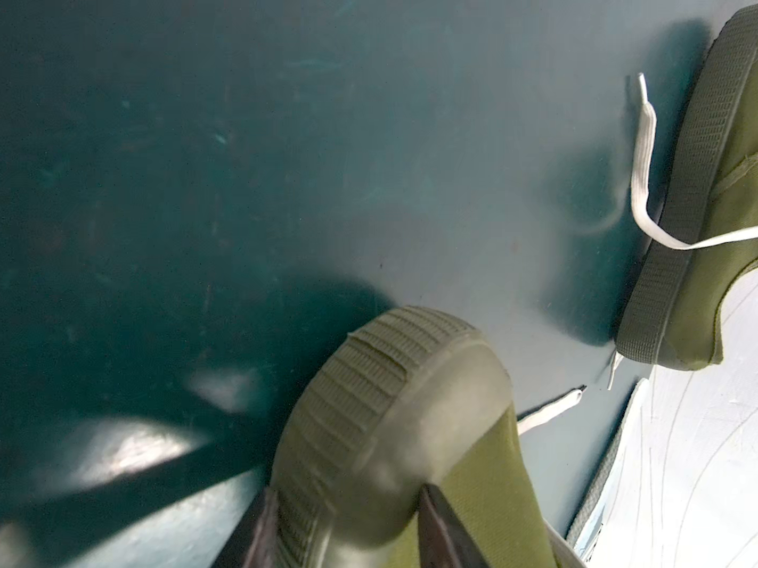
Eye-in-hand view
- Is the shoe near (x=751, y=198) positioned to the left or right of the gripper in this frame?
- right
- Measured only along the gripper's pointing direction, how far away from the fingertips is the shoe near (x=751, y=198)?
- 0.180 metres
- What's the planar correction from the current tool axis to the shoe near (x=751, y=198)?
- right by 0.269 metres, up by 0.043 metres
